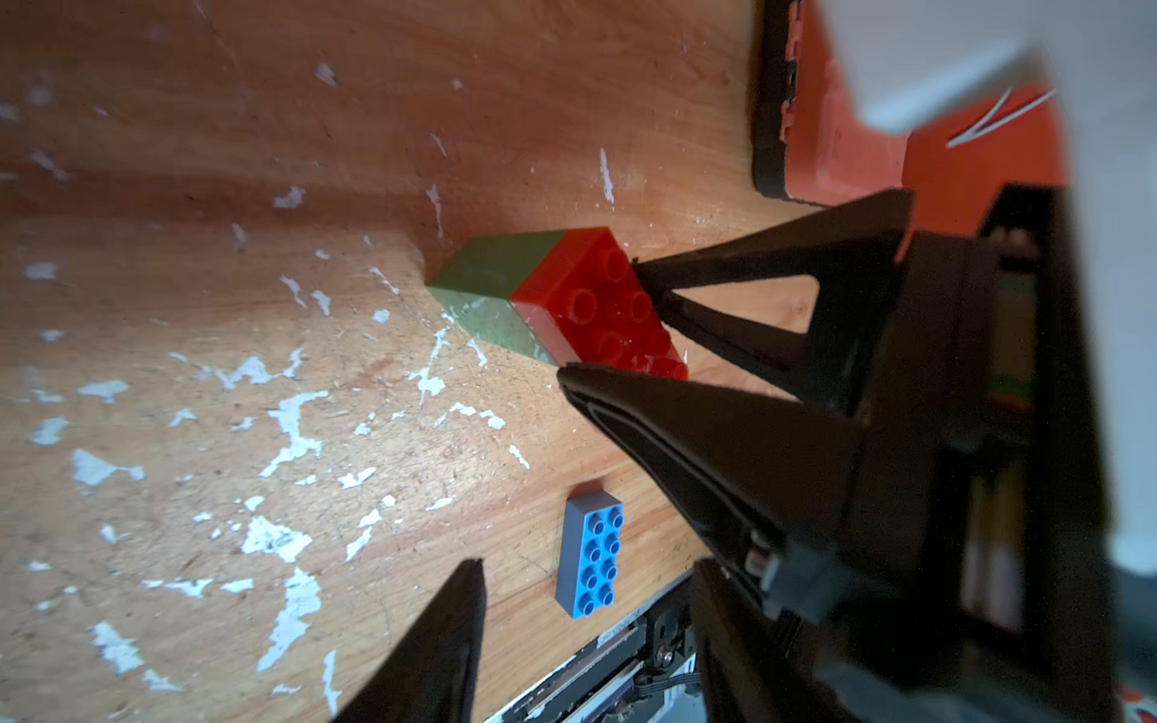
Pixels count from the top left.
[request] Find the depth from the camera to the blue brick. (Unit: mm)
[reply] 237 millimetres
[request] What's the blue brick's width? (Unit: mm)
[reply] 36 millimetres
